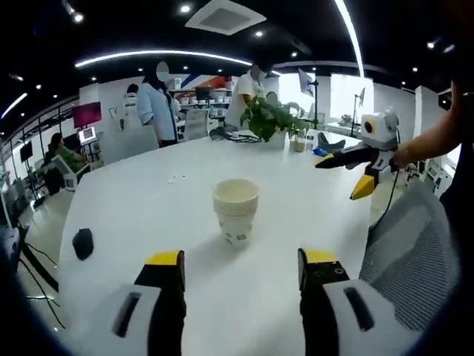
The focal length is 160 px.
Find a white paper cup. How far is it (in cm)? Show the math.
Pixel: (235, 196)
Edges: (235, 179), (235, 244)
Span in the image = 244 - 179 = 65 px
Real span ~ 11.5 cm
Depth = focal length * real span / span in the image = 160 * 11.5 / 65 = 28.3 cm
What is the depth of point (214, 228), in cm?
32.4
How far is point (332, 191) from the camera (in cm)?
44.3
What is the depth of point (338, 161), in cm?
28.9
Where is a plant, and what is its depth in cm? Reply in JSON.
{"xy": [267, 119], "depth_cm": 75.6}
